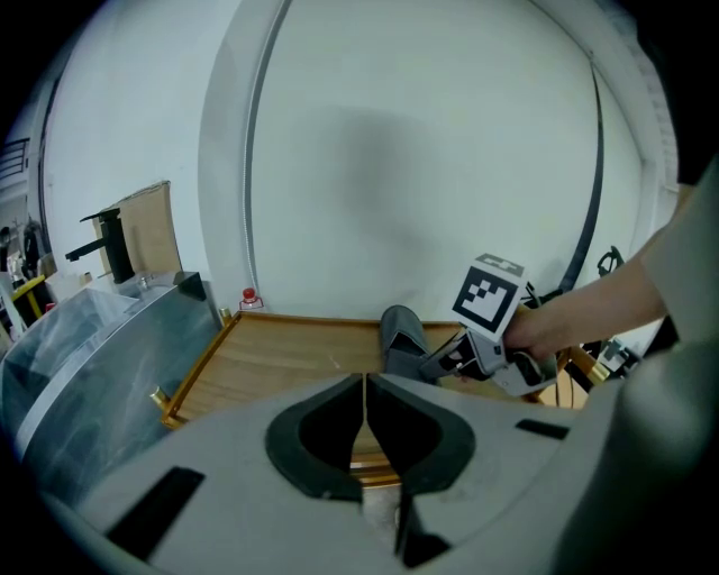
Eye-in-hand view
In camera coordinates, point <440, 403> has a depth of 6.1 cm.
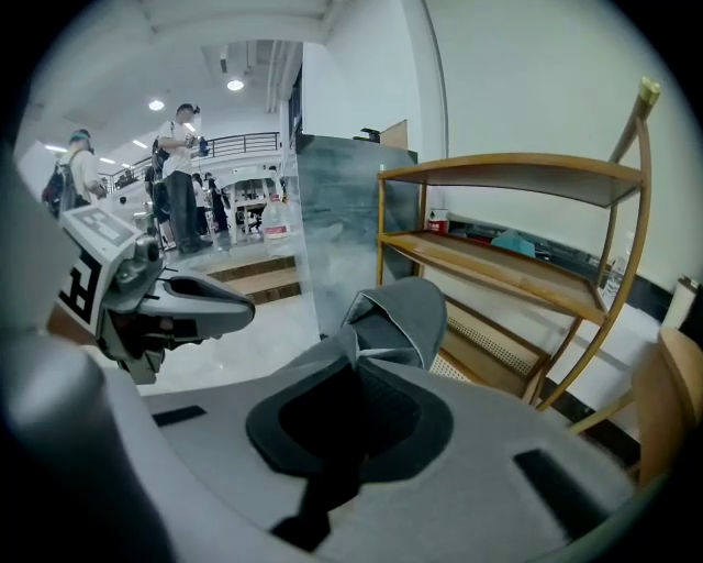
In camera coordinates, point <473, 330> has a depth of 58.4 cm.
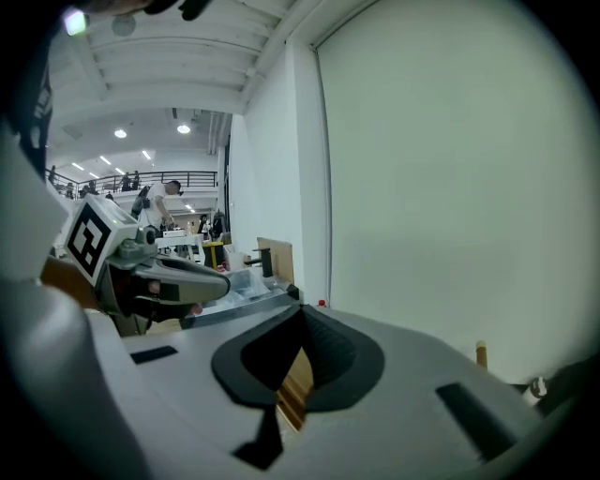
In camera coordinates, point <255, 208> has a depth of 122.2 cm.
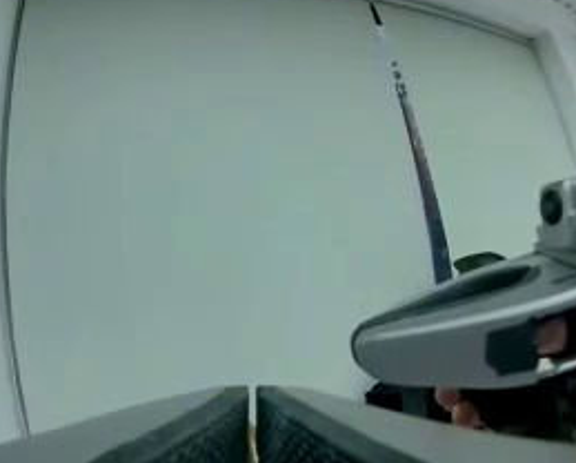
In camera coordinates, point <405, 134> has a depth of 160.4 cm.
